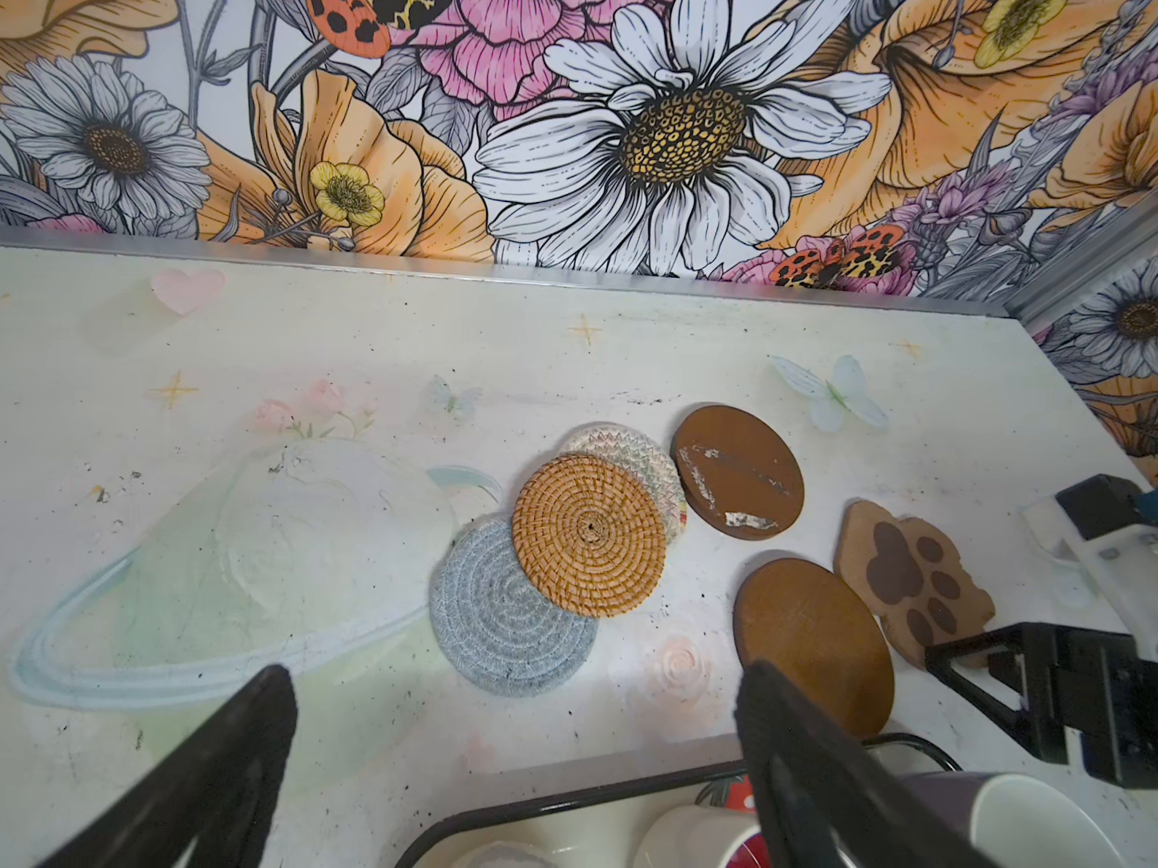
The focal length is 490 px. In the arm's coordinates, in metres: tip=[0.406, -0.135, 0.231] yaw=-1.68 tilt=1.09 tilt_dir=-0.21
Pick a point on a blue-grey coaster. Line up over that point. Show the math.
Blue-grey coaster: pixel (503, 622)
Spot straight below the gripper: (439, 758)
Offset right in the picture ≈ 0.033 m
Offset up in the picture ≈ 0.066 m
Picture right, in the arm's axes = (cos(yaw), sin(yaw)) = (cos(-1.68), sin(-1.68)) = (-0.109, -0.994)
Picture up, in the arm's axes = (-sin(yaw), cos(yaw)) = (0.994, -0.109)
Move = offset right × picture right + offset up × picture up = 0.033 × (-0.109, -0.994) + 0.066 × (0.994, -0.109) = (0.062, -0.040) m
Goal = tip + move = (0.406, -0.135) + (0.062, -0.040) = (0.468, -0.175) m
Distance to move = √(0.062² + (-0.040)²) = 0.074 m
Already lined up (within 0.02 m)? 0.074 ≥ 0.02, so no
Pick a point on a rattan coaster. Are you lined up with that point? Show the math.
Rattan coaster: pixel (587, 534)
Spot straight below the gripper: (439, 758)
Offset right in the picture ≈ 0.089 m
Offset up in the picture ≈ 0.120 m
Picture right, in the arm's axes = (cos(yaw), sin(yaw)) = (cos(-1.68), sin(-1.68)) = (-0.109, -0.994)
Picture up, in the arm's axes = (-sin(yaw), cos(yaw)) = (0.994, -0.109)
Move = offset right × picture right + offset up × picture up = 0.089 × (-0.109, -0.994) + 0.120 × (0.994, -0.109) = (0.110, -0.102) m
Goal = tip + move = (0.406, -0.135) + (0.110, -0.102) = (0.516, -0.237) m
Distance to move = √(0.110² + (-0.102)²) = 0.150 m
Lined up (within 0.02 m)? 0.150 ≥ 0.02, so no
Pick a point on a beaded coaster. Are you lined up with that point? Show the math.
Beaded coaster: pixel (641, 455)
Spot straight below the gripper: (439, 758)
Offset right in the picture ≈ 0.141 m
Offset up in the picture ≈ 0.188 m
Picture right, in the arm's axes = (cos(yaw), sin(yaw)) = (cos(-1.68), sin(-1.68)) = (-0.109, -0.994)
Picture up, in the arm's axes = (-sin(yaw), cos(yaw)) = (0.994, -0.109)
Move = offset right × picture right + offset up × picture up = 0.141 × (-0.109, -0.994) + 0.188 × (0.994, -0.109) = (0.172, -0.161) m
Goal = tip + move = (0.406, -0.135) + (0.172, -0.161) = (0.578, -0.296) m
Distance to move = √(0.172² + (-0.161)²) = 0.236 m
Lined up (within 0.02 m)? 0.236 ≥ 0.02, so no
